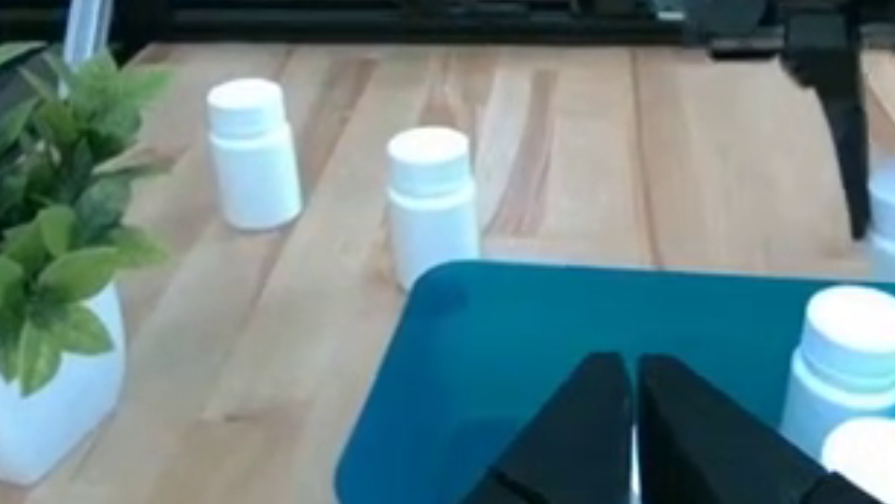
Based on the image, is the bottle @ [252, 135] less than 2 centimetres across?

no

quick one: does the teal basket @ [502, 321] move right or left to get to the bottle?

left

Is the bottle down or up from the teal basket @ [502, 321], going by the image?

up

